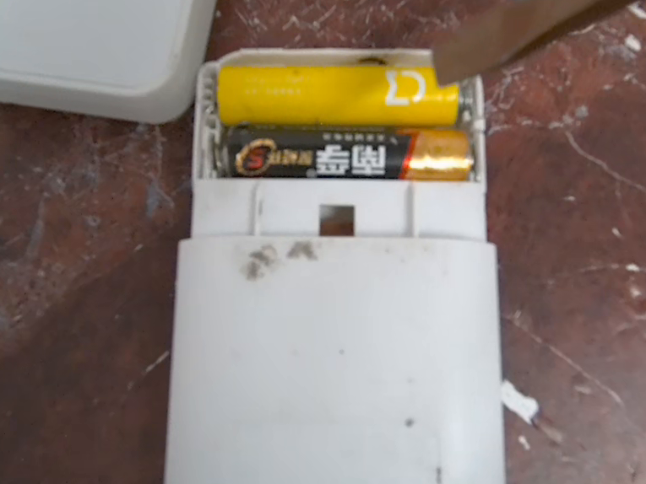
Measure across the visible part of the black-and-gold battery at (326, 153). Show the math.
Physical size ≈ 4.3 cm
Endpoints: (223, 152), (474, 155)
Apparent size = √((474 − 223)² + (155 − 152)²) = 251 px
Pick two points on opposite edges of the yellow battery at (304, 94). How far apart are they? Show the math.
Physical size ≈ 4.2 cm
Endpoints: (217, 94), (459, 96)
Apparent size = √((459 − 217)² + (96 − 94)²) = 242 px
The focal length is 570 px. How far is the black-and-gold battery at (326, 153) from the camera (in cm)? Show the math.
Distance = focal length × physical size ÷ apparent size = 570 × 4.3 ÷ 251 = 9.8 cm
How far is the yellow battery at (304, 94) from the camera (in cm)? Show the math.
Distance = focal length × physical size ÷ apparent size = 570 × 4.2 ÷ 242 = 9.9 cm
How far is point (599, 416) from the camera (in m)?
0.102
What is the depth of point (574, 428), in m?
0.102
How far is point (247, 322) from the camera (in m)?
0.089
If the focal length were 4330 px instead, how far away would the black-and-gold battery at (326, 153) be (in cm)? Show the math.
Distance = focal length × physical size ÷ apparent size = 4330 × 4.3 ÷ 251 = 74.2 cm
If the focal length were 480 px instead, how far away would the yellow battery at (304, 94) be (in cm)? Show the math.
Distance = focal length × physical size ÷ apparent size = 480 × 4.2 ÷ 242 = 8.3 cm
